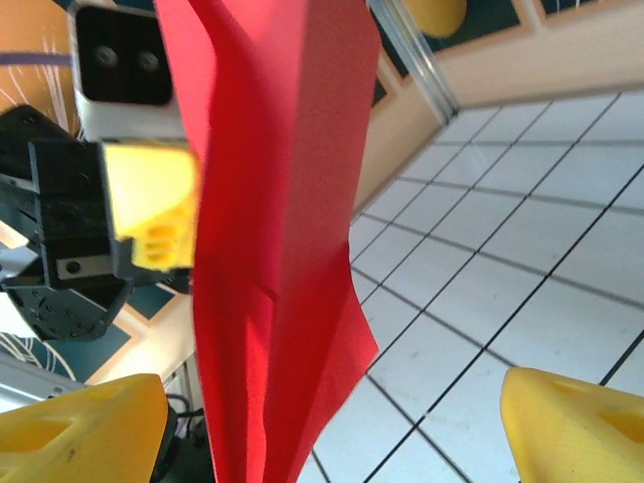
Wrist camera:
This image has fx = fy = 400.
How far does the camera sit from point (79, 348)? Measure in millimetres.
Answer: about 702 millimetres
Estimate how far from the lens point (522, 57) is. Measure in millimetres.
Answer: about 644 millimetres
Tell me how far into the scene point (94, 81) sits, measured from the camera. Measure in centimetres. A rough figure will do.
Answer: about 14 centimetres
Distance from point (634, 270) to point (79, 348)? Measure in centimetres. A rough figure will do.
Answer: about 81 centimetres
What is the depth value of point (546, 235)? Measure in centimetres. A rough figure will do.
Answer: about 44 centimetres
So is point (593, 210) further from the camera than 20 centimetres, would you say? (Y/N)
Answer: Y
